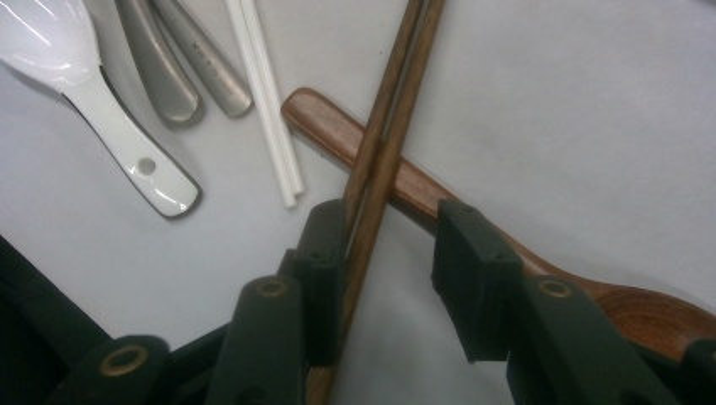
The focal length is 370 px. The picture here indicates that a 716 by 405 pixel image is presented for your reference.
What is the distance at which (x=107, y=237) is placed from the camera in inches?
5.46

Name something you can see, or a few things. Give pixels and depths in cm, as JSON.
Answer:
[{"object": "brown chopsticks", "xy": [384, 144], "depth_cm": 12.9}]

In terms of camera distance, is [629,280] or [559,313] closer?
[559,313]

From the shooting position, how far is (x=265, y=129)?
14.0 centimetres

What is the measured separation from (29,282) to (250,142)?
98 millimetres

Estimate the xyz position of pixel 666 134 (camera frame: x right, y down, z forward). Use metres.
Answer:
(0.106, -0.024, 0.125)

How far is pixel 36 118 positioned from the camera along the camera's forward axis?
0.155 meters

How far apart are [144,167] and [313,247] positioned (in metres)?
0.091

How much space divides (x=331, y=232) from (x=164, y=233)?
8.5 cm

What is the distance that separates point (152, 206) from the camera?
5.48 inches

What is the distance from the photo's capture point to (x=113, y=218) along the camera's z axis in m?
0.140

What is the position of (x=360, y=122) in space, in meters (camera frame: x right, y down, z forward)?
(0.001, -0.030, 0.138)

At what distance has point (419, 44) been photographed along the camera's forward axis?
5.45 inches

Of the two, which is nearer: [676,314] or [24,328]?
[676,314]

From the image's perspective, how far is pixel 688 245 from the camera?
11.6 centimetres

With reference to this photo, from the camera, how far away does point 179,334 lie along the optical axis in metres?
0.127

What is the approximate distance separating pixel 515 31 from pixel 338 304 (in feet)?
0.412
